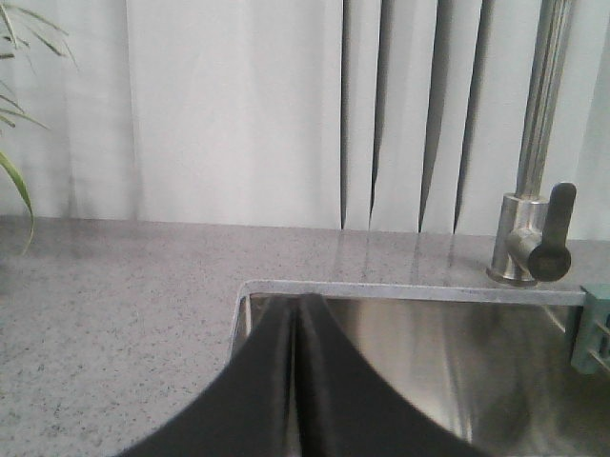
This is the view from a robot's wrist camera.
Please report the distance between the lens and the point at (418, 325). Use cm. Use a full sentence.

The estimated depth of the point at (418, 325) from the camera is 50.3 centimeters.

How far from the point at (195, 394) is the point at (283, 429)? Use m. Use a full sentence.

Between the point at (283, 429) and the point at (195, 394), the distance is 0.278 meters.

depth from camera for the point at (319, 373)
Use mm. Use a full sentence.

From where the picture was taken, the point at (319, 373) is about 80 millimeters away.

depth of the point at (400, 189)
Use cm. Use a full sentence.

The distance between the lens and the point at (400, 189) is 65.4 centimeters.

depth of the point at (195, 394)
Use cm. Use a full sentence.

Looking through the camera, the point at (195, 394) is about 31.6 centimeters away.

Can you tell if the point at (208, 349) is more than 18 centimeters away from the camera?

yes

